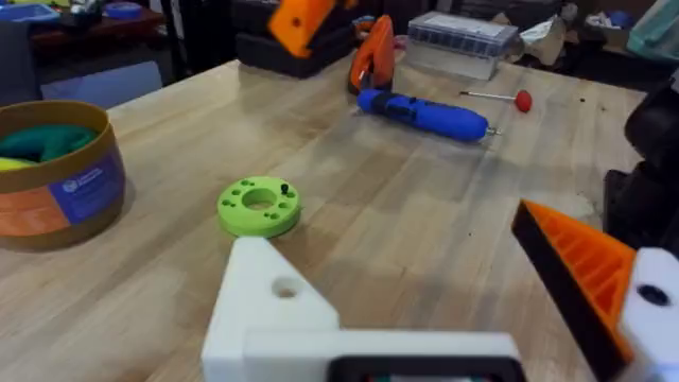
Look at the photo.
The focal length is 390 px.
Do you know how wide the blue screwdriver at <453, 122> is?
~1.7 inches
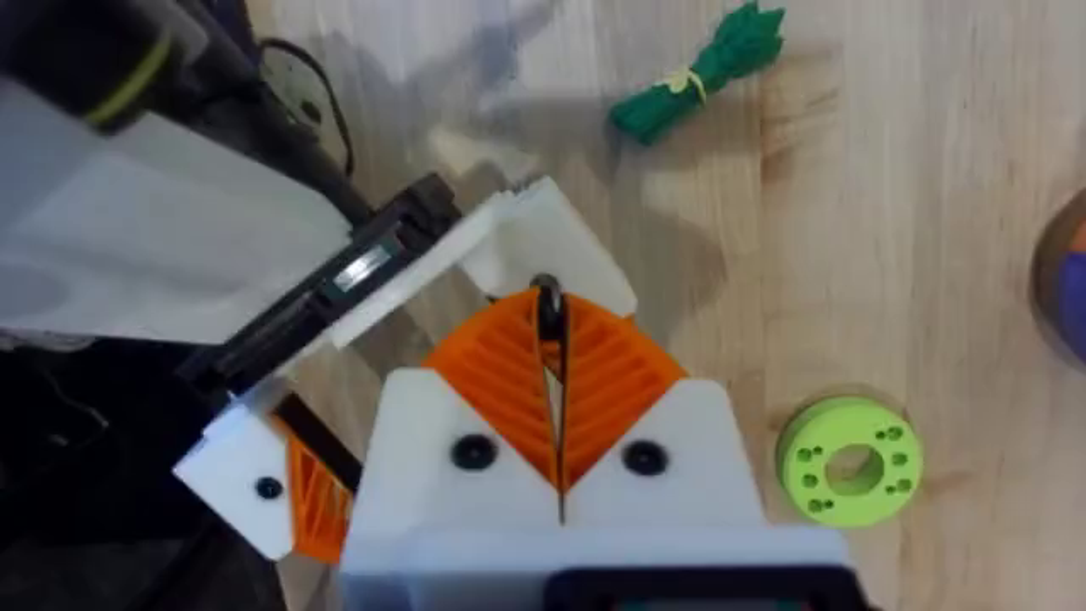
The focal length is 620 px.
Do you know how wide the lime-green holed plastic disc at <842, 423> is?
~3.6 inches
